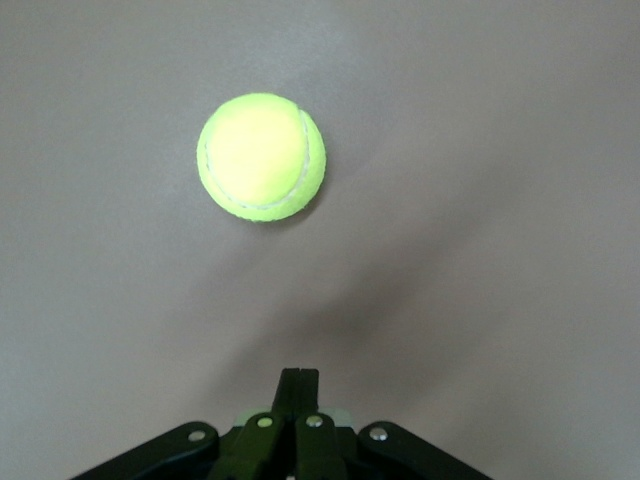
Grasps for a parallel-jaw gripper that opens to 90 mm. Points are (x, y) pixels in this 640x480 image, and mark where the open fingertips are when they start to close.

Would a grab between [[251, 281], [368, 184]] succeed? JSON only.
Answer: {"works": false, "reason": "misses"}

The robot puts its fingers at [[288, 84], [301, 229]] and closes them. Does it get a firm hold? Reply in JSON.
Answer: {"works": true}

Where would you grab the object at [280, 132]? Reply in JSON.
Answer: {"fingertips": [[210, 218], [321, 106]]}

